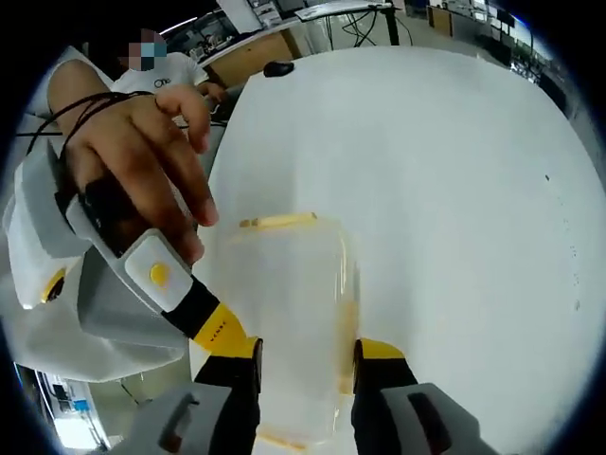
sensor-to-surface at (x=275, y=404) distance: 169 millimetres
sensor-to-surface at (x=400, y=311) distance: 164 millimetres
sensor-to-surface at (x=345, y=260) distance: 195 millimetres
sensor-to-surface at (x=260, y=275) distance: 221 millimetres
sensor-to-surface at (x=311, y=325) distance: 186 millimetres
